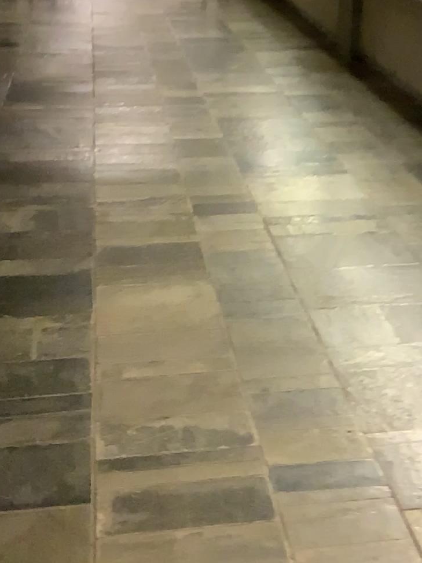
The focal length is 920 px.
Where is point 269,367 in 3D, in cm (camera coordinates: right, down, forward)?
(19, 27, 299)

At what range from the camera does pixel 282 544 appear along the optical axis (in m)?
2.25

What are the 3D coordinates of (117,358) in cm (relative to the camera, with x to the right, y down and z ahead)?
(-30, 25, 304)

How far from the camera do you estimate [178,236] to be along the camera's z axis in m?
3.93

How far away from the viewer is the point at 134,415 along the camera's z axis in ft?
9.03

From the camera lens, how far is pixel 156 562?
221 cm

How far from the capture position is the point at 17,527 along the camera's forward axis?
7.59ft

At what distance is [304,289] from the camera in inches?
138

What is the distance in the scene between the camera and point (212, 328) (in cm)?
323

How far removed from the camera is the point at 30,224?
405 cm

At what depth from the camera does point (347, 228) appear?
13.2 feet

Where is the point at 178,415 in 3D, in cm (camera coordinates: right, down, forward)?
(-9, 39, 275)
